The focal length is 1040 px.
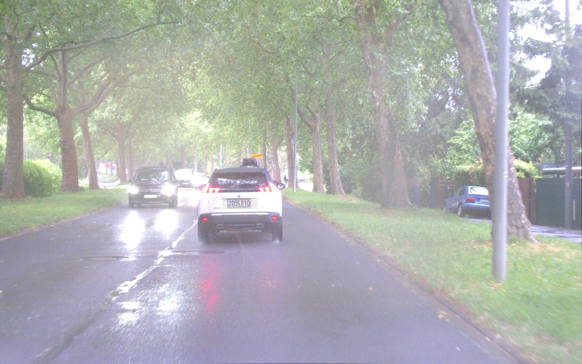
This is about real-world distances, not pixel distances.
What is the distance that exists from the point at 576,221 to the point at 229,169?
16.9m

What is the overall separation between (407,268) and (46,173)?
188 feet

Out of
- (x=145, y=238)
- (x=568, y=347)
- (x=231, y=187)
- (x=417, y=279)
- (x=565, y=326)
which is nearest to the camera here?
(x=568, y=347)

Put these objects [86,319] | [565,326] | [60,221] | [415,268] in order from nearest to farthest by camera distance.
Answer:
[565,326] < [86,319] < [415,268] < [60,221]

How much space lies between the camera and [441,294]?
12212 millimetres

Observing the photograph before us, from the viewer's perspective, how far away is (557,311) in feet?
33.1

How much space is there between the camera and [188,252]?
20.6 m

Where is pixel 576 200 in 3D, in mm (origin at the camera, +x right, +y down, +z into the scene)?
(9364, 707, 33833)

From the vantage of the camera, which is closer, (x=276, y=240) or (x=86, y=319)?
(x=86, y=319)

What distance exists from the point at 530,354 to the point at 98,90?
51320mm

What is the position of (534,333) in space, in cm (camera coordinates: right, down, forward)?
(208, 130, 881)

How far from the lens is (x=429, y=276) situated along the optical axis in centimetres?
1379

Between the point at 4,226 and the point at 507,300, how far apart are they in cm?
1586

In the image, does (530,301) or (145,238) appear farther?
(145,238)

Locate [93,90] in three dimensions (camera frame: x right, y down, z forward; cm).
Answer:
(-1294, -574, 6882)

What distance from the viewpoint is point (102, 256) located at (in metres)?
18.2

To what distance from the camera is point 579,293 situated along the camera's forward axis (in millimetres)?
11650

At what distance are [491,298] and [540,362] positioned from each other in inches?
113

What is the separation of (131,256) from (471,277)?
7467 millimetres

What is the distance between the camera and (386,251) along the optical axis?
60.0 ft

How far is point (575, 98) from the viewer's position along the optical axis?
28802 mm

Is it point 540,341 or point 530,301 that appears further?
point 530,301

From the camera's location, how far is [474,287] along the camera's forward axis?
38.9 feet
